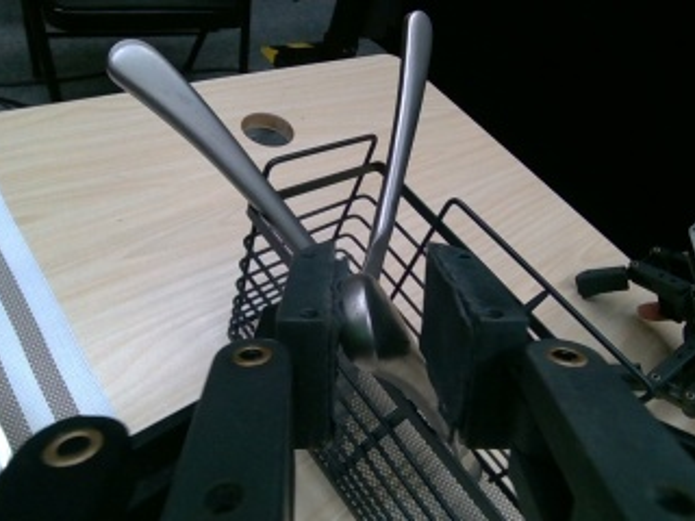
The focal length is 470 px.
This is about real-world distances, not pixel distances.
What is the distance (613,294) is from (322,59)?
1.472 metres

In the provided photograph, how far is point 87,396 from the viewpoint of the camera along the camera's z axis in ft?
0.835

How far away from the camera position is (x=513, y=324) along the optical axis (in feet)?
0.244

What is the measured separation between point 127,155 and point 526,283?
34.5cm

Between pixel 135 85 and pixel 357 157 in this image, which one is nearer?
pixel 135 85

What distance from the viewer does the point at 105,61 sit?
140.1cm

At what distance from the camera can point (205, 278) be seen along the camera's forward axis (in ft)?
1.053

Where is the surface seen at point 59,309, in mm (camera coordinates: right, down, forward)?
(-173, 29, 280)

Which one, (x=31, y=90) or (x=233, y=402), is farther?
(x=31, y=90)

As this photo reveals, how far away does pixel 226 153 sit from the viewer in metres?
0.177

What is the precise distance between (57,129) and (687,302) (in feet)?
1.623

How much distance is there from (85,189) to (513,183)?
39.4 centimetres

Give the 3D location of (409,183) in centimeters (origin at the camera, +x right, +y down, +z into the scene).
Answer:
(5.8, -7.2, 44.3)

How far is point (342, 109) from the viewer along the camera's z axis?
48.9 centimetres

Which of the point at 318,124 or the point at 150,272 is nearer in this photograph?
the point at 150,272

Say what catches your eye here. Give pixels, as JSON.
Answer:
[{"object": "black wire cutlery caddy", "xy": [320, 176]}]

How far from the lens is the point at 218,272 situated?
326mm

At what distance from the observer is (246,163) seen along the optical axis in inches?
7.19
